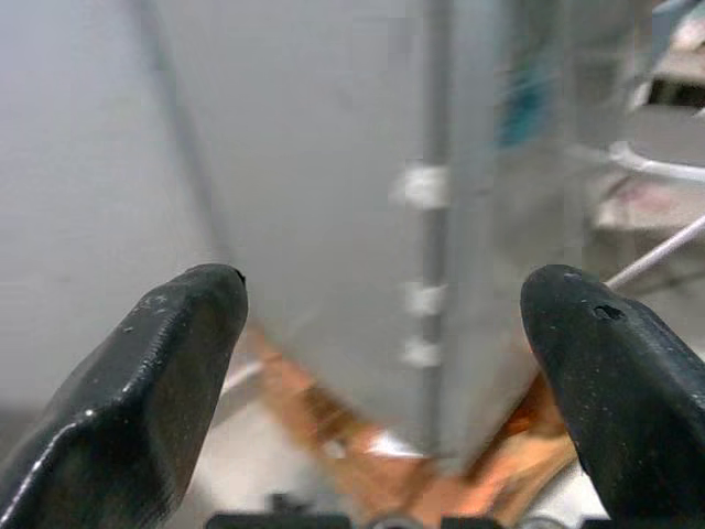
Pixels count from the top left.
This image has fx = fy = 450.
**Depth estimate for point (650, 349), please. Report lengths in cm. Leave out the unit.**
6.5

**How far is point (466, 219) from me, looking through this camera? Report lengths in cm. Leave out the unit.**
35.7

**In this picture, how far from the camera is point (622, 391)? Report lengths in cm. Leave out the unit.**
6.7

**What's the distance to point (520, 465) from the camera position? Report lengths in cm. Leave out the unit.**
81.3

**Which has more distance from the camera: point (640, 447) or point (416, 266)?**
point (416, 266)

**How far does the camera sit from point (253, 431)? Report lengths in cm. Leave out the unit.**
94.2

